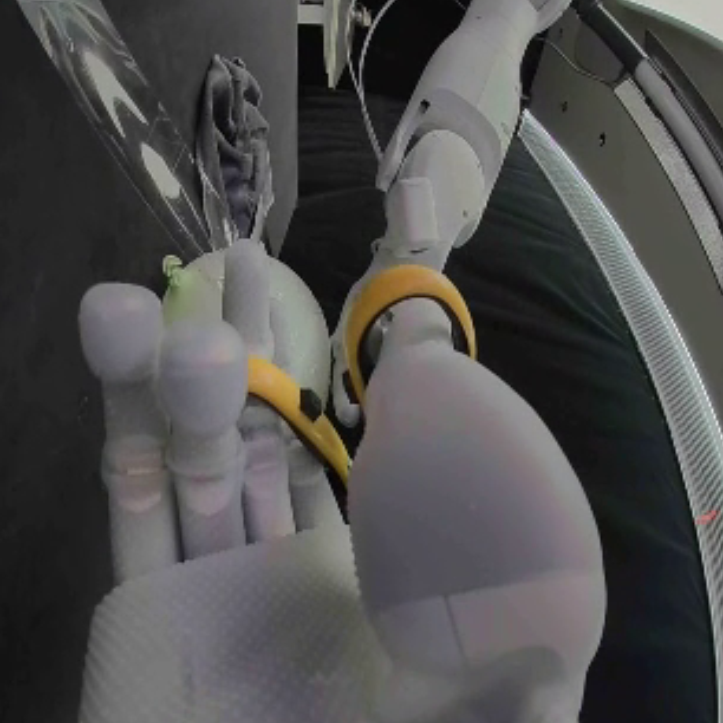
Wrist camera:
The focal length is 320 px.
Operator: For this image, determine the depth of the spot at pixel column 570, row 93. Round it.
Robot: About 67 in.
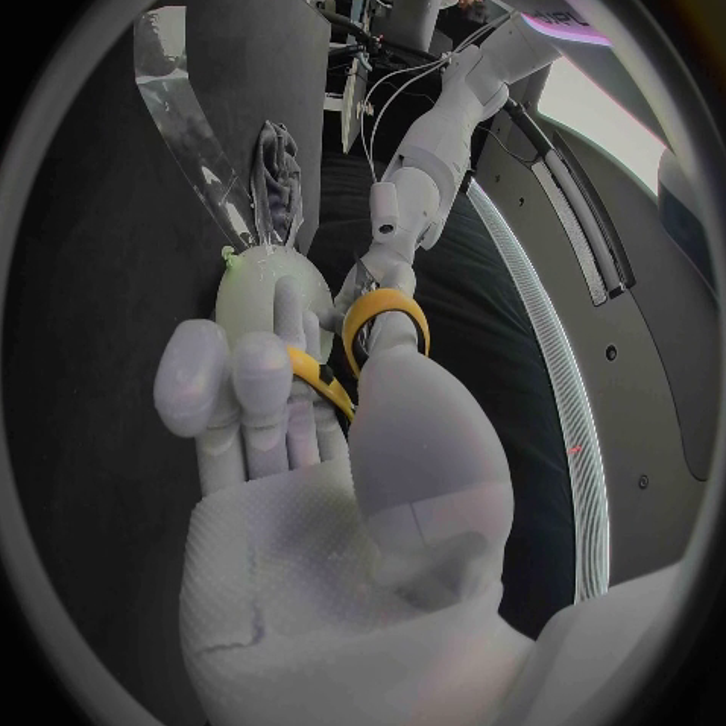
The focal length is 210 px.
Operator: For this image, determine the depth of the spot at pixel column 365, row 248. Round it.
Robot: About 48 in.
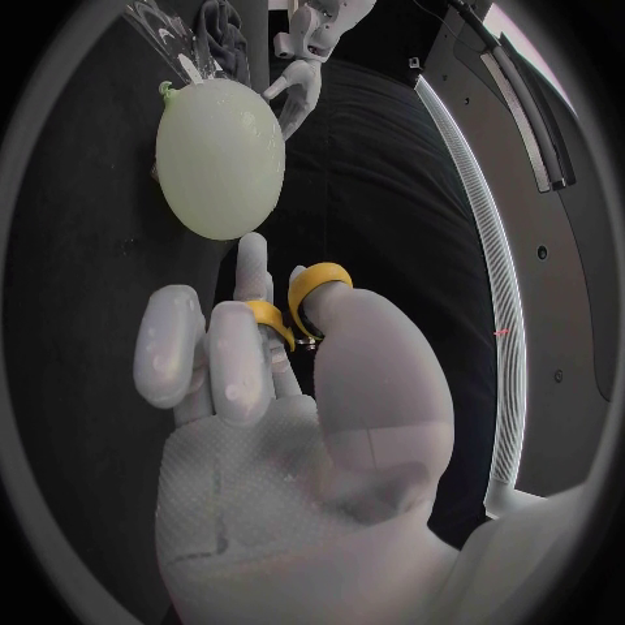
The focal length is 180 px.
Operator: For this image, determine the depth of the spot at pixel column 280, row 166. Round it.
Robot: About 7 in.
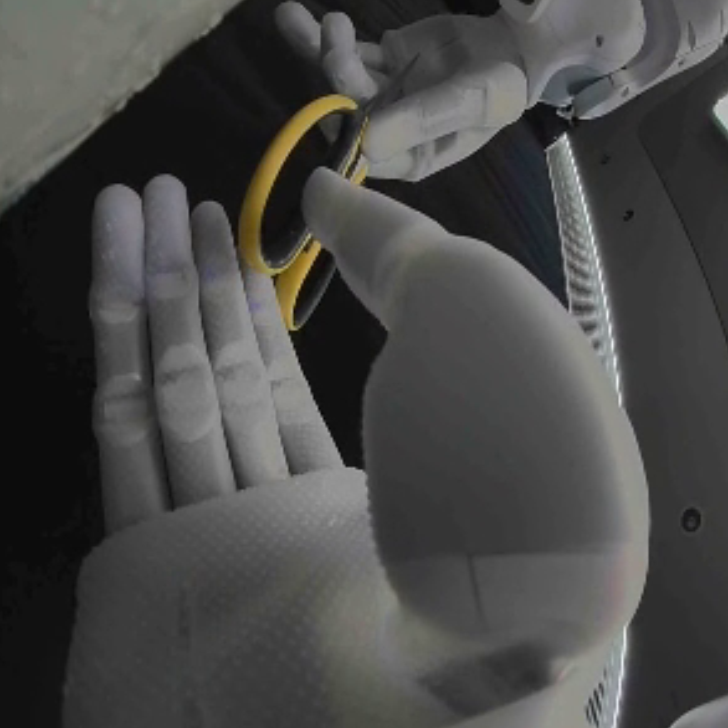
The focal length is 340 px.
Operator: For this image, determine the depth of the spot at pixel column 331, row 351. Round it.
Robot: About 25 in.
